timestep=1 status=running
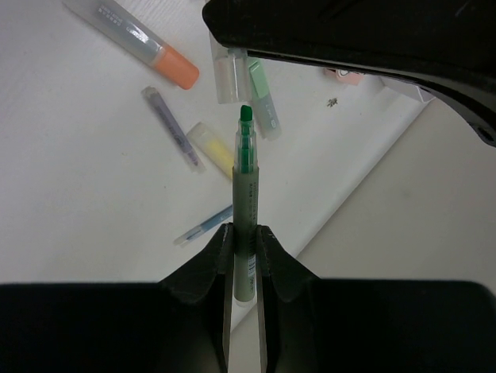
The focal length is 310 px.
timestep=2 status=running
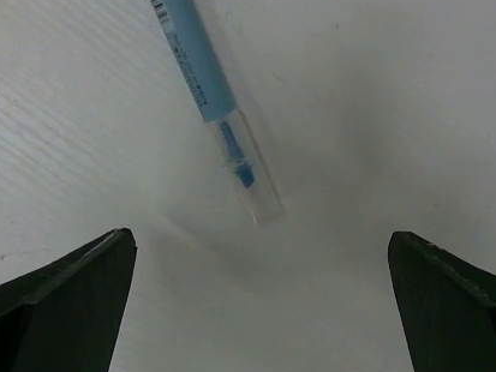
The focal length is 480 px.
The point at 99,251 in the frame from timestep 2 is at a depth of 12.3cm.
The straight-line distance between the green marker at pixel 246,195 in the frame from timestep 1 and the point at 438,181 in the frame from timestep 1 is 58.3cm.
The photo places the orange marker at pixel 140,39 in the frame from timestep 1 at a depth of 24.5cm.
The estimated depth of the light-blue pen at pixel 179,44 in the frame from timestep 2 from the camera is 14.2cm.
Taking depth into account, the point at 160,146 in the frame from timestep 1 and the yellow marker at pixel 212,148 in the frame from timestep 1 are 6.0cm apart.
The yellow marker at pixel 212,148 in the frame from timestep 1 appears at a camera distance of 35.8cm.
